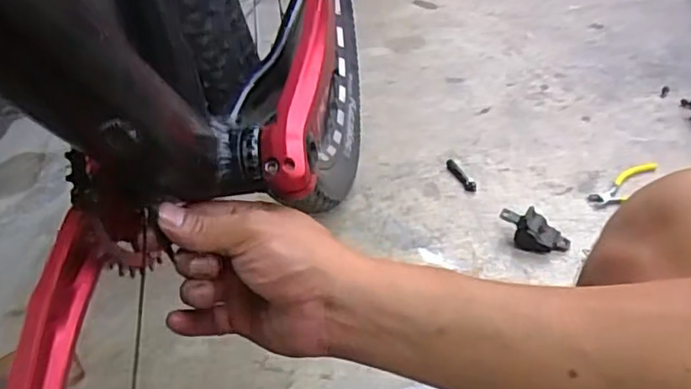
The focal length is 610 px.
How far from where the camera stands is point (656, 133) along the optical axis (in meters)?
0.895

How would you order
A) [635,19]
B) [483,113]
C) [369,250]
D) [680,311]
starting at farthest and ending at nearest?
1. [635,19]
2. [483,113]
3. [369,250]
4. [680,311]

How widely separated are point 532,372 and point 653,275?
0.123 meters

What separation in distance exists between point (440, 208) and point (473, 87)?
320 millimetres

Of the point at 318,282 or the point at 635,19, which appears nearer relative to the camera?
the point at 318,282

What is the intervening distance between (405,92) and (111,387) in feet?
2.204

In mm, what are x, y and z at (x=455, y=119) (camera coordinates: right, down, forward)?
(175, -119, 974)

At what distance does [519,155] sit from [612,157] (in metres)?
0.127

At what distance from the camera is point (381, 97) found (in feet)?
3.458

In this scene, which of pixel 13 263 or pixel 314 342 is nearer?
pixel 314 342

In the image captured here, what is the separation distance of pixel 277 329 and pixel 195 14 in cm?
22.0

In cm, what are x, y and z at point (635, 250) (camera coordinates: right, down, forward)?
(18.7, 3.6, 39.5)

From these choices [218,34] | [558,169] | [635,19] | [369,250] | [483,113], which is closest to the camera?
[218,34]

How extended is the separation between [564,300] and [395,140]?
641 mm

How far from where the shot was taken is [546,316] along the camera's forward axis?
318 millimetres

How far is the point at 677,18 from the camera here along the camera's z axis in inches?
46.60

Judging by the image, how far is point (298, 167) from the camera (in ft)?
1.200

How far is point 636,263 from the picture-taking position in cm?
38.8

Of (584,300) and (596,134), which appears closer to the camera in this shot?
(584,300)

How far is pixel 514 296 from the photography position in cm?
33.2

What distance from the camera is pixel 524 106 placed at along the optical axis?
991 mm

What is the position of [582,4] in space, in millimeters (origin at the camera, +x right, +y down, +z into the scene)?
(500, -400, 1289)

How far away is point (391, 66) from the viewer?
44.58 inches
